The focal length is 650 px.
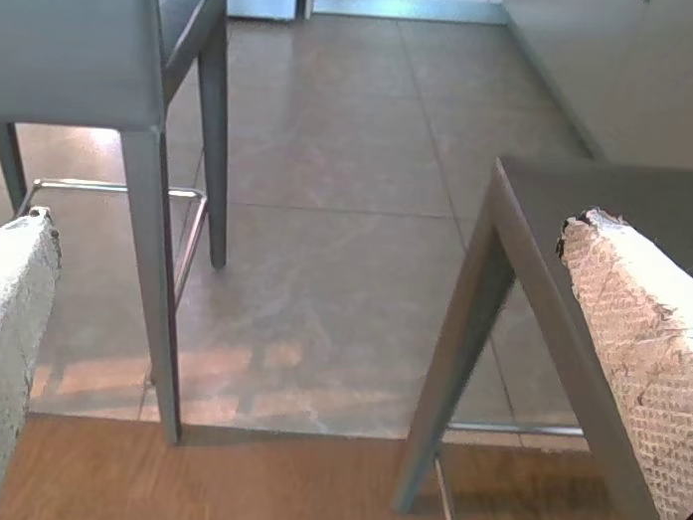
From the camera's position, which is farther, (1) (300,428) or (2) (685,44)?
(2) (685,44)

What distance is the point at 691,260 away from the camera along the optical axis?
0.503m

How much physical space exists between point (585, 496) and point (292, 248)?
0.682 metres

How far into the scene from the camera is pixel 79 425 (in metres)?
0.942

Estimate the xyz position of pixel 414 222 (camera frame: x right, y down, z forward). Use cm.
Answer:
(14.3, -8.3, 146.1)

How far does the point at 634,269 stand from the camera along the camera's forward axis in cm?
11.1

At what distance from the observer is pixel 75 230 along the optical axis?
1289 millimetres

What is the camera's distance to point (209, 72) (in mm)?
973

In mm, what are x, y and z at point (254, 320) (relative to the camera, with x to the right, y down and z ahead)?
(-171, 110, 1165)

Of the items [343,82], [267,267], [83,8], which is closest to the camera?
[83,8]

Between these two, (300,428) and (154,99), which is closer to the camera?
(154,99)

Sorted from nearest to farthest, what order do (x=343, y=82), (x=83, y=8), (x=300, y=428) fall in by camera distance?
1. (x=83, y=8)
2. (x=300, y=428)
3. (x=343, y=82)

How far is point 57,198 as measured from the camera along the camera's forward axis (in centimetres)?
136.9

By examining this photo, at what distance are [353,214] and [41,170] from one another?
2.418 feet

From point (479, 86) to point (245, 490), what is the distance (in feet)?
4.968

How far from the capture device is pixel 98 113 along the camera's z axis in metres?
0.604

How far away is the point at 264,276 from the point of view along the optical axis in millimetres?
1259

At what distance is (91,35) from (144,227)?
22.3 centimetres

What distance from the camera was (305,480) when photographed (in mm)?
936

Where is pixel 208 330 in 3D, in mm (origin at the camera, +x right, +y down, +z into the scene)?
(-248, 126, 1128)

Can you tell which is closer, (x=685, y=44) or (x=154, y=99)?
(x=154, y=99)

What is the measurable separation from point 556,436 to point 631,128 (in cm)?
76.9

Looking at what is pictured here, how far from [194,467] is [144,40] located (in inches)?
24.41
